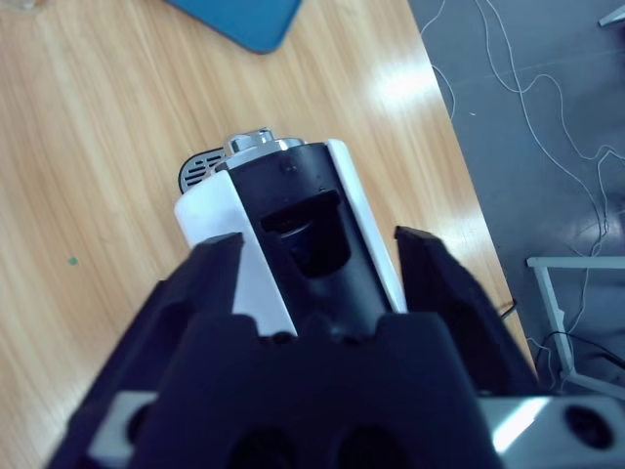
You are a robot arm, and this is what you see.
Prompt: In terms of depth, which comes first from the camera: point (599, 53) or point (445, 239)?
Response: point (445, 239)

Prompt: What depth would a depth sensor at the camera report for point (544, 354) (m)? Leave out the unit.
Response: 1.61

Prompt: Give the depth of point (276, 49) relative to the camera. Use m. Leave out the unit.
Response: 0.36

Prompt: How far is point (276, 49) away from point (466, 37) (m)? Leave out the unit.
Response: 1.68

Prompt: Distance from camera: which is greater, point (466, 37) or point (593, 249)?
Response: point (593, 249)

